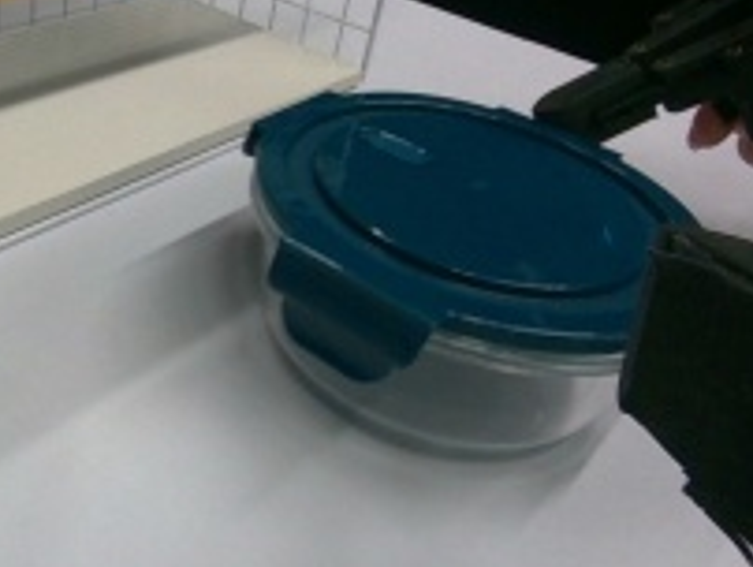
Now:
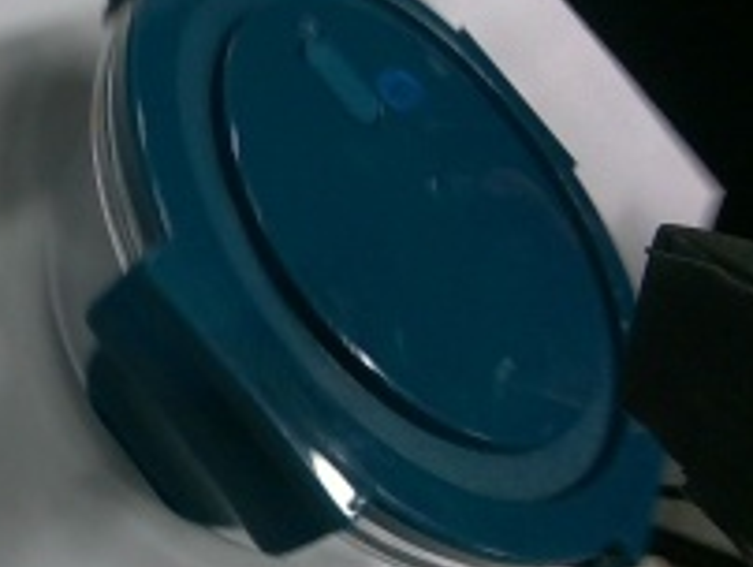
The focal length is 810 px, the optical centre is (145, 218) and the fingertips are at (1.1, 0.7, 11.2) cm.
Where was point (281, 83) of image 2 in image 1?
[357, 160]
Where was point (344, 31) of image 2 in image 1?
[394, 127]
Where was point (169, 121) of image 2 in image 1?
[292, 193]
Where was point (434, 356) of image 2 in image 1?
[507, 257]
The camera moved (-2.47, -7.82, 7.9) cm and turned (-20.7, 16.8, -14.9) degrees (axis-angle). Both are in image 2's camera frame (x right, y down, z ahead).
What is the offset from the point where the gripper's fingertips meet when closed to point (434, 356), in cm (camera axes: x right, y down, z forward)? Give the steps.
In image 1: (507, 257)
Lens distortion: small
Without the rotation = (507, 257) rotated by (20.7, -16.8, 14.9) degrees = (272, 26)
Disparity in y = 26 - 356 = -330 px
Pixels from centre = 26 - 218 = -192 px
Depth = (focal length * move down - pixels from centre * move ahead) / disparity = (810 * (-7.82) - (-192) * 7.9) / (-330) = (-6334.2 - (-1516.8)) / (-330) = -4817.4 / (-330) = 14.6 cm
Right of the camera = (x - centre x) * depth / focal length = (434 - 145) * 14.6 / 810 = 5.2 cm
Down from the camera = (y - centre y) * depth / focal length = (356 - 218) * 14.6 / 810 = 2.5 cm
From the fingertips = (right, down, depth) - fingertips = (5.2, 2.5, 14.6) - (1.1, 0.7, 11.2) = (4.1, 1.8, 3.4) cm
Between the fingers? no
